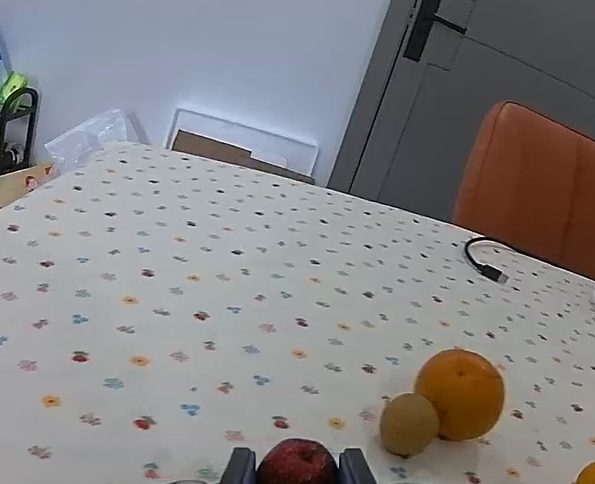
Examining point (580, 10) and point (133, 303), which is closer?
point (133, 303)

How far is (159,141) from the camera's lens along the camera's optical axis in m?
1.726

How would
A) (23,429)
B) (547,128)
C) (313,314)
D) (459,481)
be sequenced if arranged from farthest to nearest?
(547,128) → (313,314) → (459,481) → (23,429)

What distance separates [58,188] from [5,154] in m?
1.474

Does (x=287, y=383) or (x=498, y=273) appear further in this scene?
(x=498, y=273)

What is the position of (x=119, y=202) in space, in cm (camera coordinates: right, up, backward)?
(-12.3, 3.0, -37.8)

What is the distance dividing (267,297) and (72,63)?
1616 mm

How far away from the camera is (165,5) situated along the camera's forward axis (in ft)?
5.178

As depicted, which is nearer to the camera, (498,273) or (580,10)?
(498,273)

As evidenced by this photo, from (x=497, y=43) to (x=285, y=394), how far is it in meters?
1.622

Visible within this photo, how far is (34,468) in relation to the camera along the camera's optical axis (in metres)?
0.159

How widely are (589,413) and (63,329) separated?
29.7 centimetres

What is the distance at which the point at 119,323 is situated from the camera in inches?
9.81

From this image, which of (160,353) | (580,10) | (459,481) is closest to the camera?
(459,481)

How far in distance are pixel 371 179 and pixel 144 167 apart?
1.331 metres

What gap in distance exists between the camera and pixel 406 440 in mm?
215

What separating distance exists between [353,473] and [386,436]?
0.103 meters

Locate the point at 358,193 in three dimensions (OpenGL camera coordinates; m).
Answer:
(0.189, 0.154, -1.760)

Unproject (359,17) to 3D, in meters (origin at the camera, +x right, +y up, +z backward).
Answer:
(0.179, 0.677, -1.586)

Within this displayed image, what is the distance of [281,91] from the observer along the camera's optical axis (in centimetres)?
167.4

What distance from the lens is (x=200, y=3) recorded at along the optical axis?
1.576 meters

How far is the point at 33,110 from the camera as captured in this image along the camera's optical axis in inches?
64.98

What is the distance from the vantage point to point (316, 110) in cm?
169.2
